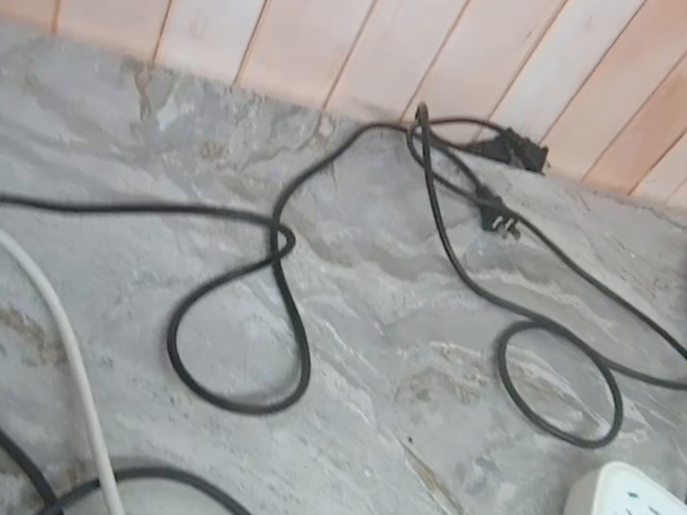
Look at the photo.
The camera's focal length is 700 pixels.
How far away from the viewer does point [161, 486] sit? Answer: 30.3cm.
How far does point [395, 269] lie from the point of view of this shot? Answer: 46.0cm.
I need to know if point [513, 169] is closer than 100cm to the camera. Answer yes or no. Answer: Yes.
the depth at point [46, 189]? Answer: 37.2cm.
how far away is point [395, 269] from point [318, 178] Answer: 8.0cm.
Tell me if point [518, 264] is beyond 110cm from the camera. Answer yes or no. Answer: No.
